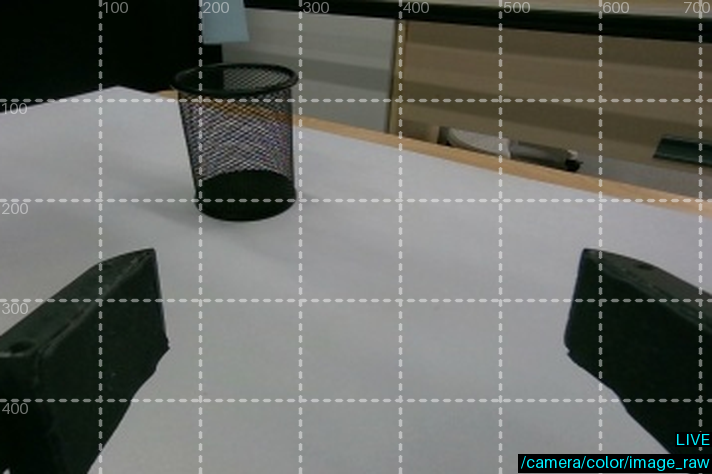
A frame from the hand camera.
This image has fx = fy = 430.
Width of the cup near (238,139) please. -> 75mm
